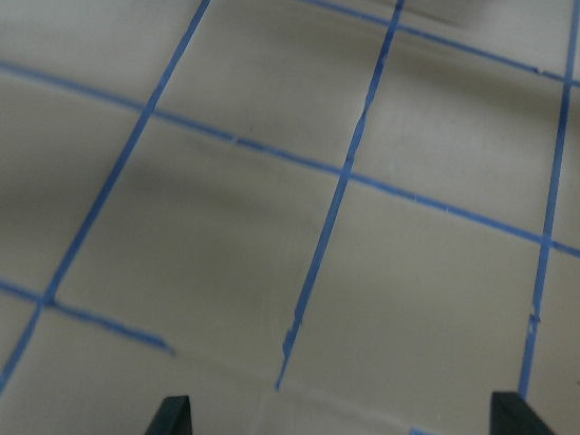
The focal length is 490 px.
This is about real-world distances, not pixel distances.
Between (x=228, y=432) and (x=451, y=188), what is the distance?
1.159 feet

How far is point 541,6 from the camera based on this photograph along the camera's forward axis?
669mm

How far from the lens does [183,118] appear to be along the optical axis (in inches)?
21.73

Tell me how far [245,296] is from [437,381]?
0.211 m

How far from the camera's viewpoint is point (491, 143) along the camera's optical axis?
1.922 ft

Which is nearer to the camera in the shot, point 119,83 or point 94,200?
point 94,200

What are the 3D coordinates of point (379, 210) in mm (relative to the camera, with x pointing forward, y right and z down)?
(540, 100, -8)

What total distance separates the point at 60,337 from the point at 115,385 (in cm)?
7.0

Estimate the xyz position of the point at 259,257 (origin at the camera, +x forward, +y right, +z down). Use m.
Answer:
(0.508, -0.032, 0.041)

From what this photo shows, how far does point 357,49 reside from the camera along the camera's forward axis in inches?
24.04

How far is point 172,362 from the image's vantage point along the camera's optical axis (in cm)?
46.4

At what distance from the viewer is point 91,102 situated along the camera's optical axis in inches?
21.54

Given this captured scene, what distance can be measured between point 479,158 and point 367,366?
11.02 inches

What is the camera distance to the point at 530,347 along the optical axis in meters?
0.507

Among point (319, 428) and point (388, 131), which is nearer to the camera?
point (319, 428)

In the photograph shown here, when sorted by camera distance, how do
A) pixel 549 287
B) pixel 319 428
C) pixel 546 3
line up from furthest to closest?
pixel 546 3, pixel 549 287, pixel 319 428

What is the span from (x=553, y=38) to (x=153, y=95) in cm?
52.7

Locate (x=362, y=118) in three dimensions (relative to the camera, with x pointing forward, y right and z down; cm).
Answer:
(57.8, 8.6, -11.7)

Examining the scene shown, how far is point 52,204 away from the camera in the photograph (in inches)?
19.83

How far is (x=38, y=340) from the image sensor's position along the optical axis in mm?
458

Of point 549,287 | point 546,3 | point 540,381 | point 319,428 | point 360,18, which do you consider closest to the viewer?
point 319,428

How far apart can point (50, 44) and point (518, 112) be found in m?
0.564

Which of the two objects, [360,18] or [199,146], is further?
[360,18]
